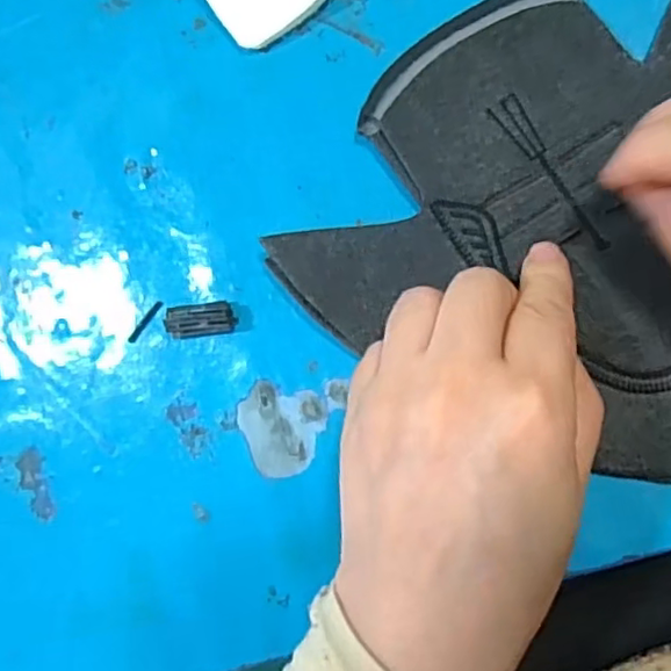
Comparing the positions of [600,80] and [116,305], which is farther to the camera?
[116,305]

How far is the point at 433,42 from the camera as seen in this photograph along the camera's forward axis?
269 mm

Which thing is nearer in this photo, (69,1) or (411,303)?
(411,303)

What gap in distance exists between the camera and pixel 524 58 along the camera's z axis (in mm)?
257

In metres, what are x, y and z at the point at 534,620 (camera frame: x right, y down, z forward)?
(0.058, 0.082, 0.205)

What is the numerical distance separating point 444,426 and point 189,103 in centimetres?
17.4

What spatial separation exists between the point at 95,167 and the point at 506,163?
16.7cm

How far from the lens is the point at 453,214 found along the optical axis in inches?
10.34

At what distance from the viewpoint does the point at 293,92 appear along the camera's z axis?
282mm

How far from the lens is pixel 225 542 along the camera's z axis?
0.939ft

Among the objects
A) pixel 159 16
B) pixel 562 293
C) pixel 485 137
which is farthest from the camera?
pixel 159 16

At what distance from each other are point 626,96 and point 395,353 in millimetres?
131

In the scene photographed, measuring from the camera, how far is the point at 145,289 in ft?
0.962

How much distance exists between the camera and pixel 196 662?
0.942ft

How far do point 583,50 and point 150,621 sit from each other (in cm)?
27.5

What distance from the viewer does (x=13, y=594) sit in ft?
0.986

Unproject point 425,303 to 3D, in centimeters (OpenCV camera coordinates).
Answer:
(3.0, -1.1, 23.3)

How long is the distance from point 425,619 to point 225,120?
200 millimetres

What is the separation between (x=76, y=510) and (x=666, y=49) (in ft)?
0.951

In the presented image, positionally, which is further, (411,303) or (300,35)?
(300,35)

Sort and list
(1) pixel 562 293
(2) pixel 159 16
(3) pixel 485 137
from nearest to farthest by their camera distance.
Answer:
(1) pixel 562 293 → (3) pixel 485 137 → (2) pixel 159 16

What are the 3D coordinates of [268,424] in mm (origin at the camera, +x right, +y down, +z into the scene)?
(-25, 34, 283)

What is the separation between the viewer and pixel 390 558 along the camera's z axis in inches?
8.22
